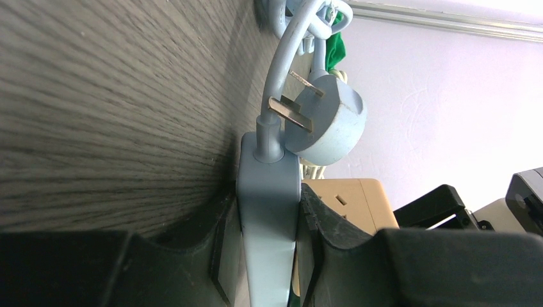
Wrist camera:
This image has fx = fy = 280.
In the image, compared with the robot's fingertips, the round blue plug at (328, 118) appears higher.
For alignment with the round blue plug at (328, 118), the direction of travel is right.
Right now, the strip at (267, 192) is 3.6 cm from the gripper tips.
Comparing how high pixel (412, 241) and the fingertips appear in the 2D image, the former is lower.
